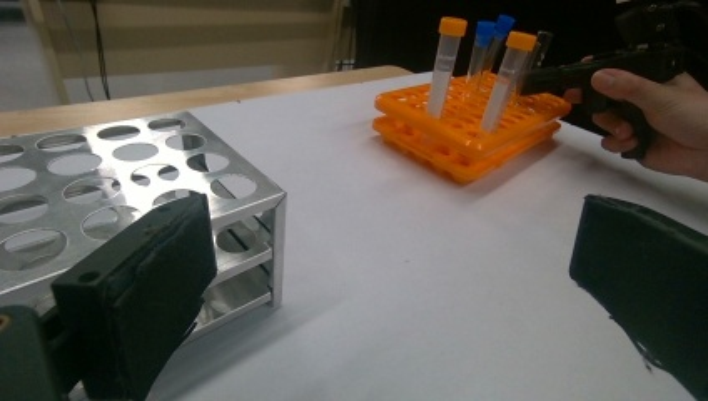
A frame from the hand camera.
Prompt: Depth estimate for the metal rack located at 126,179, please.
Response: About 14.8 centimetres from the camera.

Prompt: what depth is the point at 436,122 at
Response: Roughly 32.6 centimetres from the viewpoint.

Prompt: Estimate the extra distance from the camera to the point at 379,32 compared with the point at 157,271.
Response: Roughly 138.3 centimetres.

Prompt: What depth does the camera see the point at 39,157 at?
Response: Roughly 15.2 centimetres.

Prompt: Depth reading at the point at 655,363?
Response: Estimated at 20.6 centimetres.

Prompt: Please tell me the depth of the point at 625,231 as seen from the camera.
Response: It's roughly 7.7 centimetres from the lens.

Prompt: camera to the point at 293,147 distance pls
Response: 34.9 centimetres.

